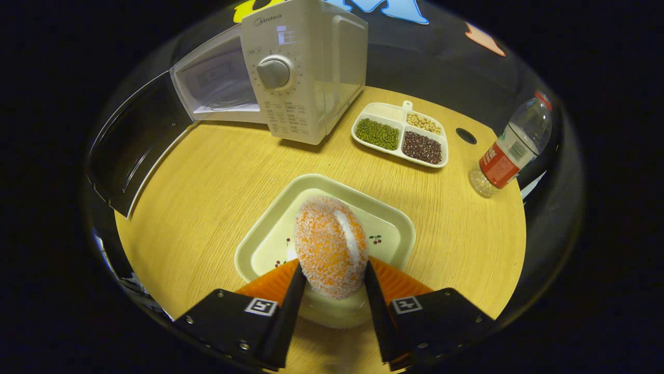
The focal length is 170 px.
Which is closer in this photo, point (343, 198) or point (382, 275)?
point (382, 275)

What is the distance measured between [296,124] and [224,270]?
0.231 m

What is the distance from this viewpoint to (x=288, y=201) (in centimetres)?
19.7

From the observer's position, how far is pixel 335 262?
0.351 feet

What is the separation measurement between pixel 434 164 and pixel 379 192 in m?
0.102

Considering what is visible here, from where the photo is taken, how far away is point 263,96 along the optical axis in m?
0.163

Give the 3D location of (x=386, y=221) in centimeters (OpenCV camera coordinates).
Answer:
(6.3, 4.1, 18.5)

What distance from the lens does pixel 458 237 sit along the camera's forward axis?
0.545 feet

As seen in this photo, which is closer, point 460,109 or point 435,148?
point 435,148

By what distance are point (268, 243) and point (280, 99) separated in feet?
0.634

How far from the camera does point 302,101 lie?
0.162m

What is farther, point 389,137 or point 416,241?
point 389,137

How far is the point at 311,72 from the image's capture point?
127mm

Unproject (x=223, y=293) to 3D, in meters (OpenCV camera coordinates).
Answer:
(-0.063, 0.068, 0.062)

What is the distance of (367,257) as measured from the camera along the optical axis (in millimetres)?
126

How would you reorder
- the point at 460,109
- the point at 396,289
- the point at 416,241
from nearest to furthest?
the point at 396,289 < the point at 416,241 < the point at 460,109

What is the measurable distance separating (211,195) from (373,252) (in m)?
0.241

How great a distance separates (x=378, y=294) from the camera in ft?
0.278

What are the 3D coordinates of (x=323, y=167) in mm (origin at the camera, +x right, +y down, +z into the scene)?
(-12, -37, 227)

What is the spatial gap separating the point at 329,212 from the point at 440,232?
0.153m

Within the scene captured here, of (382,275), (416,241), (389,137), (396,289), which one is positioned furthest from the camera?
(389,137)

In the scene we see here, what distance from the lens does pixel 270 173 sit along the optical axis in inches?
8.71

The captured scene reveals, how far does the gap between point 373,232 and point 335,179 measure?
0.090m
